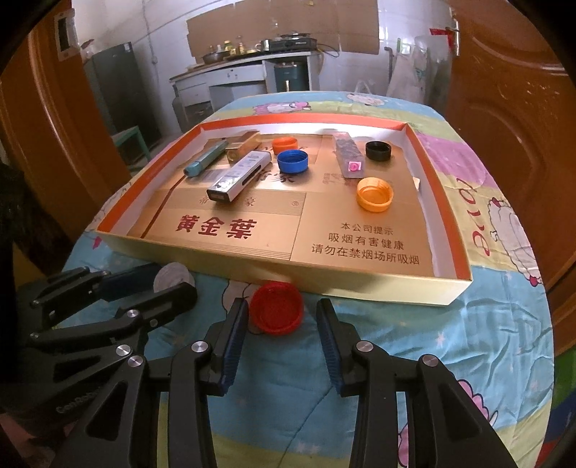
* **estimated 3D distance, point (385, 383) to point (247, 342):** 8cm
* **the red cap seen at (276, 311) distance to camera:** 13cm
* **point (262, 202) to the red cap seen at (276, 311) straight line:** 10cm
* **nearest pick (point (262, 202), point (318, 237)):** point (318, 237)
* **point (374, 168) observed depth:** 20cm
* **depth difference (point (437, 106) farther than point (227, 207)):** 78cm
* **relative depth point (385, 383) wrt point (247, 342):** -6cm
